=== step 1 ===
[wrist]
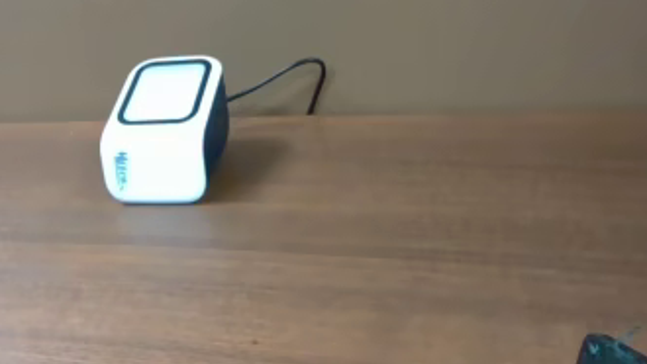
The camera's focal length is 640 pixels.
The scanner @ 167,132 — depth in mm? 501 millimetres
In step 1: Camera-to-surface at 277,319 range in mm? 390 millimetres
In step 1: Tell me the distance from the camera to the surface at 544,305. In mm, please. 385 millimetres
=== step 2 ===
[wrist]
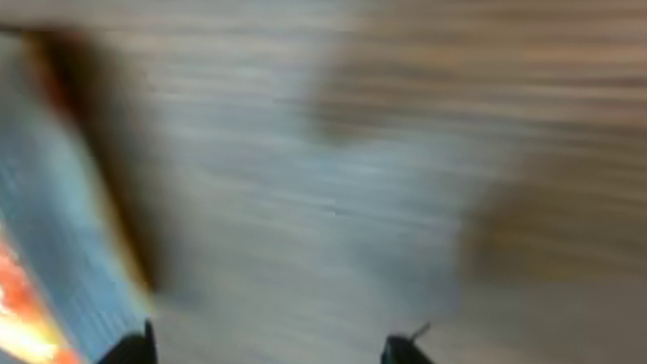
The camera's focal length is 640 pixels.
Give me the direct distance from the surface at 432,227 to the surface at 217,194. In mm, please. 42 millimetres
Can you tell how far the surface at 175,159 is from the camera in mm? 119 millimetres
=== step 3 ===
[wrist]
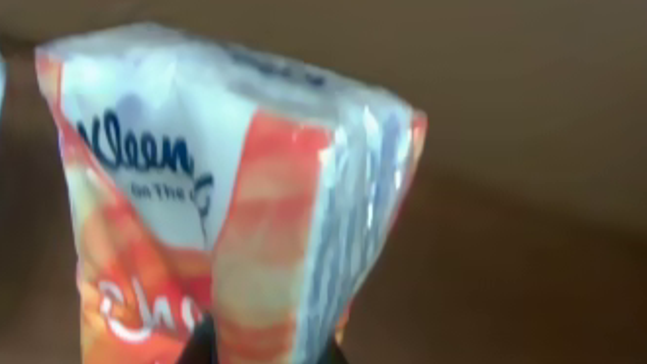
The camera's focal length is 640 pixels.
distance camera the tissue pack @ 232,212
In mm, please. 68 millimetres
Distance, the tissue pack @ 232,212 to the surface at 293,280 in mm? 10 millimetres
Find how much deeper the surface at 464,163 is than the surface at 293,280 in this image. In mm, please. 427 millimetres
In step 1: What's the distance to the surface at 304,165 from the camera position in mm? 559 millimetres
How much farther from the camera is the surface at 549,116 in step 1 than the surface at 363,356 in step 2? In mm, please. 469 millimetres
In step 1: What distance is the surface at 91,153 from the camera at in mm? 620 millimetres
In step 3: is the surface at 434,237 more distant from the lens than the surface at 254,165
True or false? true
